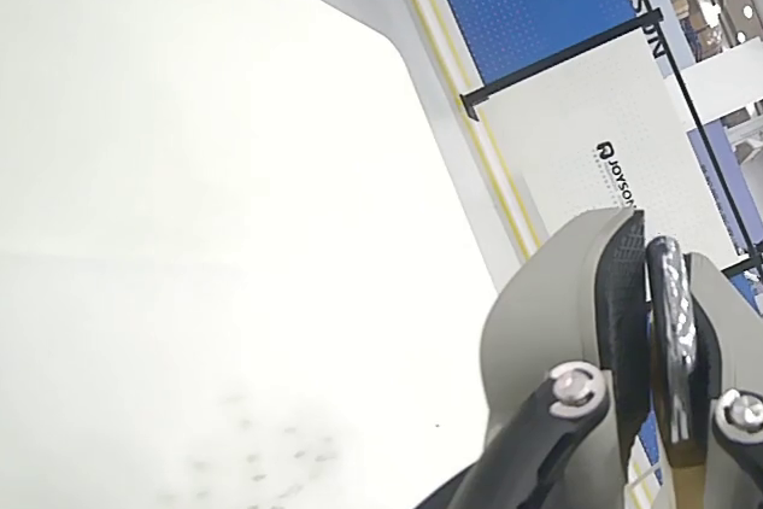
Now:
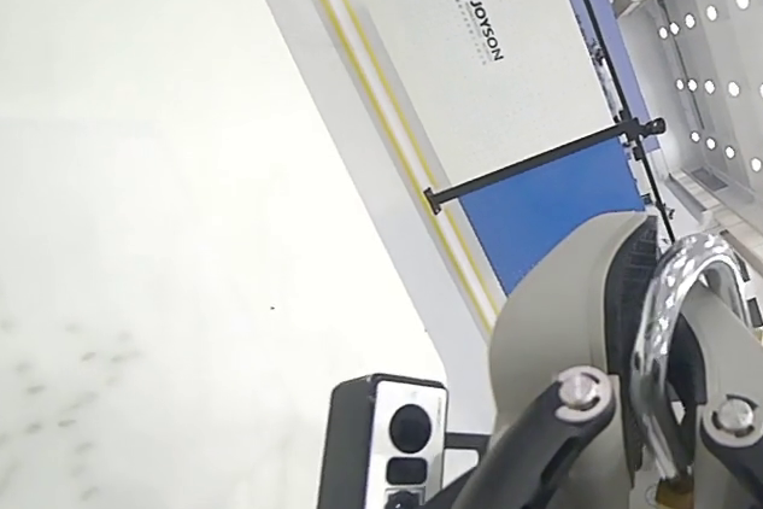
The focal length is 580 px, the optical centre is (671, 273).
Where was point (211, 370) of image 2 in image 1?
[387, 475]
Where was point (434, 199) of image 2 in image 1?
hidden
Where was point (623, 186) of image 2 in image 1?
hidden
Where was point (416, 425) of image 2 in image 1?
out of view
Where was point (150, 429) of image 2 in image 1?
out of view
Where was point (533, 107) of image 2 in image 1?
hidden
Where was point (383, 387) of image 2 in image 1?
hidden
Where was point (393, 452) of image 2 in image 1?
out of view
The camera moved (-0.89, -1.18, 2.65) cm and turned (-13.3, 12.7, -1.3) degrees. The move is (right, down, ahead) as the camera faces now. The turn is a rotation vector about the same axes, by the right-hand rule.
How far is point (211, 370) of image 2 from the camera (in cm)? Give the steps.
Match in image 1: (387, 475)
Lens distortion: too large to triangulate
Estimated depth ≈ 31.1 cm
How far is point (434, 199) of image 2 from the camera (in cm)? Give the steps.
Match in image 1: hidden, so can't triangulate
Estimated depth ≈ 295.3 cm
